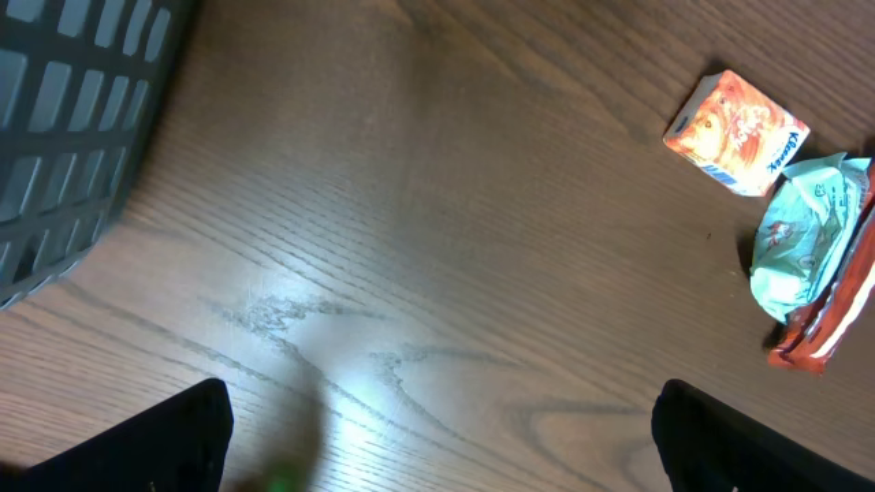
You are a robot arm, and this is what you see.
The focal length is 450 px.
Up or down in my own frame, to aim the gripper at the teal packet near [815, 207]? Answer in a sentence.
To aim directly at the teal packet near [815, 207], the end effector must shift, in its own frame, down.
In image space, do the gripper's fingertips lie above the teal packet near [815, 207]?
No.
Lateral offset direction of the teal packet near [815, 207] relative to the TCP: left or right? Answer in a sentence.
Relative to the end effector, the teal packet near [815, 207] falls on the right.
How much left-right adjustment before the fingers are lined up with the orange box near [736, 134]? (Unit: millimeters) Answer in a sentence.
The lateral move that lines the hand up with the orange box near [736, 134] is 188mm right.
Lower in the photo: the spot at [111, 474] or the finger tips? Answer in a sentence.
In the photo, the spot at [111, 474] appears lower than the finger tips.
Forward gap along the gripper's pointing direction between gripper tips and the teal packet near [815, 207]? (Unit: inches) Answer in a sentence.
Only counting the approach direction, the teal packet near [815, 207] is forward of the fingertip plane by 8.4in.
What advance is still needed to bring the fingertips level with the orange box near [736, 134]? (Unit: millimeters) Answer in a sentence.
Depth-wise, along the approach, the orange box near [736, 134] lies in front of the fingers by 212mm.
